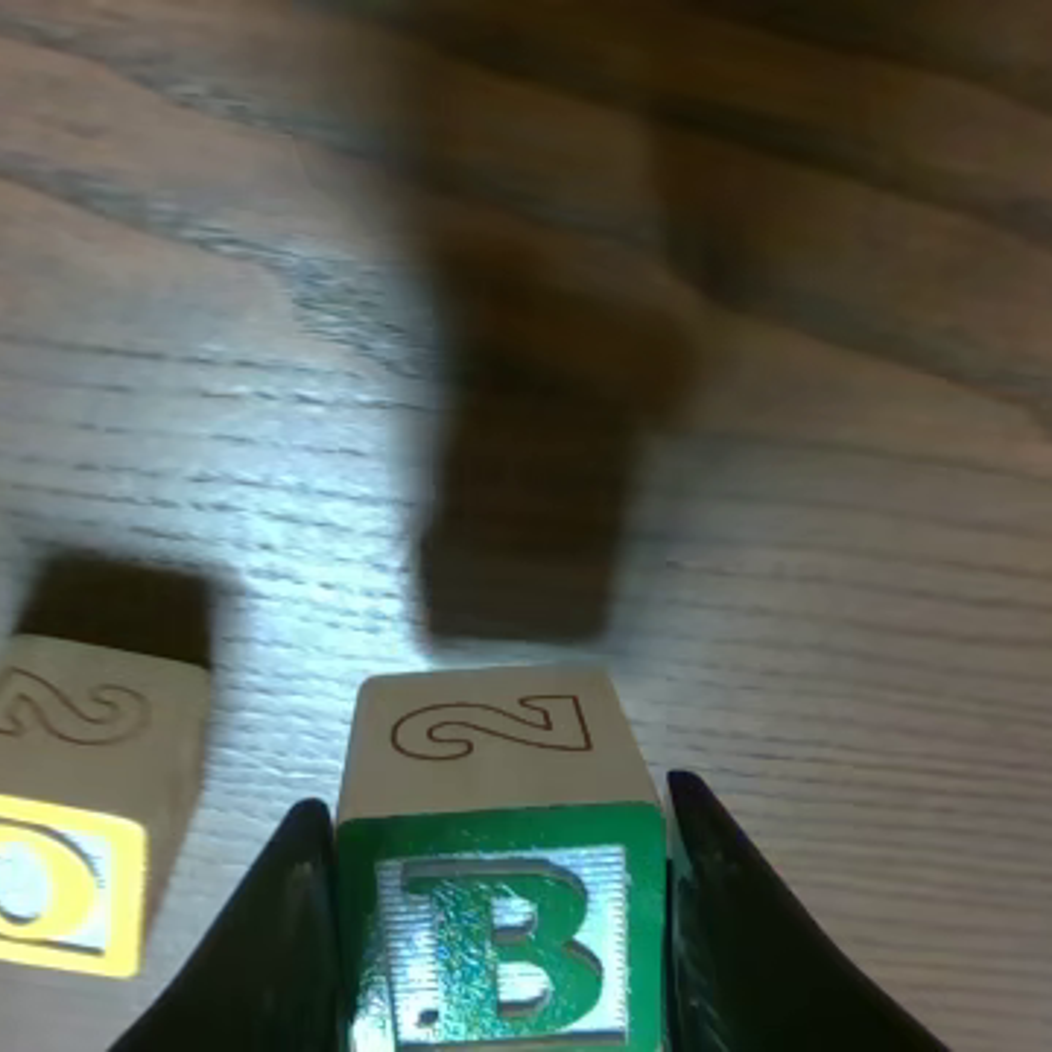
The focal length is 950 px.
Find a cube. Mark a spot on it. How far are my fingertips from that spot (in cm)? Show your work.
Where the fingertips would meet: at (467, 869), depth ~ 9.5 cm
Cube: at (48, 802), depth ~ 11.0 cm
Ahead = object depth - fingertip depth = 11.0 - 9.5 = 1.5 cm
Right of the fingertips ~ -4.9 cm
Down from the fingertips ~ -0.2 cm
Distance = sqrt(ahead**2 + right**2 + down**2) = sqrt(1.5**2 + (-4.9)**2 + (-0.2)**2) = 5.1 cm
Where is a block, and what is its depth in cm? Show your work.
Position in the image: (501, 828)
Opposite edges: (340, 859), (664, 859)
Size in the image = 664 - 340 = 324 px
Real size ~ 2.9 cm
Distance = focal length * real size / size in the image = 950 * 2.9 / 324 = 8.5 cm
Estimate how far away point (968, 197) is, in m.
0.10
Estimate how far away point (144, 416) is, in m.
0.12
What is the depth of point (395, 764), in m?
0.09
